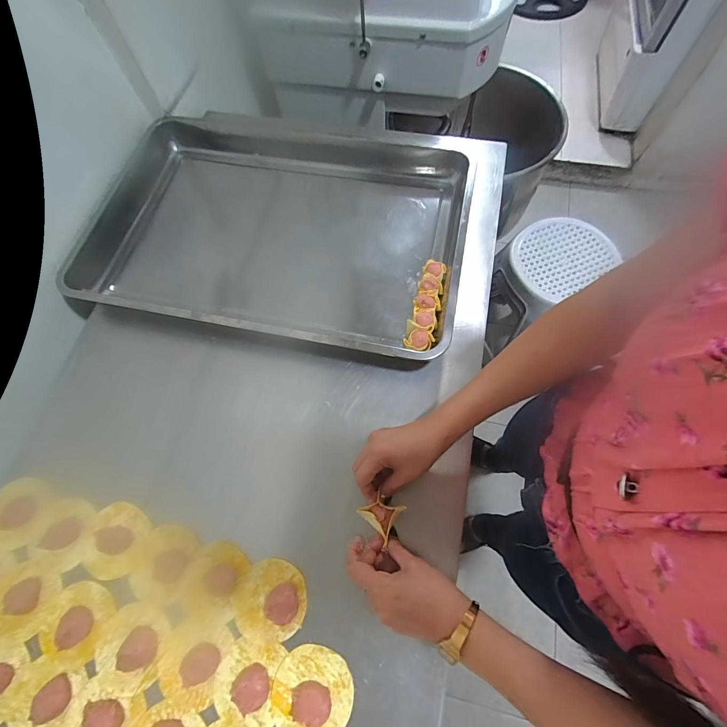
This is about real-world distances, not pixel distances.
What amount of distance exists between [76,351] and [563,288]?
3.292 feet

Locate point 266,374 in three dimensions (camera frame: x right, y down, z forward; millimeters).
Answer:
(-140, 16, 516)

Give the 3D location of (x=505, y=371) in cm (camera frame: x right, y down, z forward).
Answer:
(14.7, 0.8, 36.9)

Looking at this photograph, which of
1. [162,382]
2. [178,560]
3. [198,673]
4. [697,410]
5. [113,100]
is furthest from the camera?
[113,100]

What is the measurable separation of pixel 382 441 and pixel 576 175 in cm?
174.2

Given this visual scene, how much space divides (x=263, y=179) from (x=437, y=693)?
793 millimetres

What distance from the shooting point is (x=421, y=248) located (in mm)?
580

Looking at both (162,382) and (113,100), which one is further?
(113,100)

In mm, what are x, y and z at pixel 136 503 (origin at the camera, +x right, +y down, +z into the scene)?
(-287, 177, 451)

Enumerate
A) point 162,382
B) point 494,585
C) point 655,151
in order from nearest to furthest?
1. point 162,382
2. point 494,585
3. point 655,151

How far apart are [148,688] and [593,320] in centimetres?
59.2

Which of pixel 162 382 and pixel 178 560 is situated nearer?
pixel 178 560

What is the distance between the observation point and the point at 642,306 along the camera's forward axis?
0.310 m

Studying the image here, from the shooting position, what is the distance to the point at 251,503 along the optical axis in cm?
45.2

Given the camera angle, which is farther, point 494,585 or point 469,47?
point 494,585

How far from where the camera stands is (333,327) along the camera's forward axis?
534 mm

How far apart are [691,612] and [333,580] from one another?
34.4 cm

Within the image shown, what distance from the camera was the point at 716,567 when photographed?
6.15 inches

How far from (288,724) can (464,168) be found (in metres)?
0.766

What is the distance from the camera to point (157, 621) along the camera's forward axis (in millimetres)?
403

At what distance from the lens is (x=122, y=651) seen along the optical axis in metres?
0.379

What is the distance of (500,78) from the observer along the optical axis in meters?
0.993

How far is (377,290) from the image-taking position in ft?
1.827
